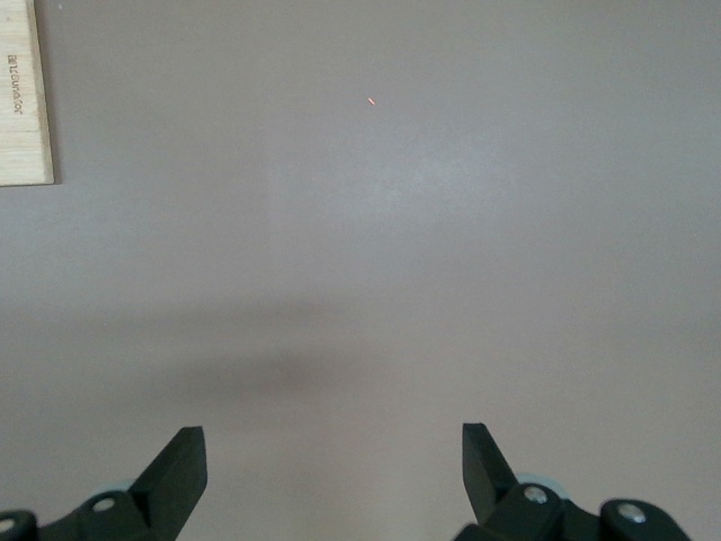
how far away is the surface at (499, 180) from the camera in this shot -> 0.575 m
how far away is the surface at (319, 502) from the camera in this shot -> 0.613 m
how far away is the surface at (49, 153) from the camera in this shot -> 0.542 m
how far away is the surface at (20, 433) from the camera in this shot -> 0.589 m
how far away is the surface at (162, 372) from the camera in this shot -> 0.587 m
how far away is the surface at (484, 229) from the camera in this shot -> 0.581 m
